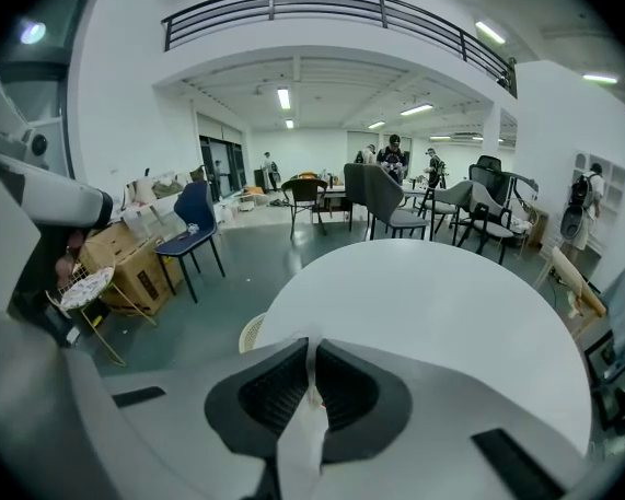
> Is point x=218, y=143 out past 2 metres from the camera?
Yes
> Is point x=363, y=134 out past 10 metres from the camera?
No
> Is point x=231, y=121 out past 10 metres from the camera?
No
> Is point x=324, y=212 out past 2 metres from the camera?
Yes
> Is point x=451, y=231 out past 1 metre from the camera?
Yes
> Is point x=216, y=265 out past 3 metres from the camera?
No
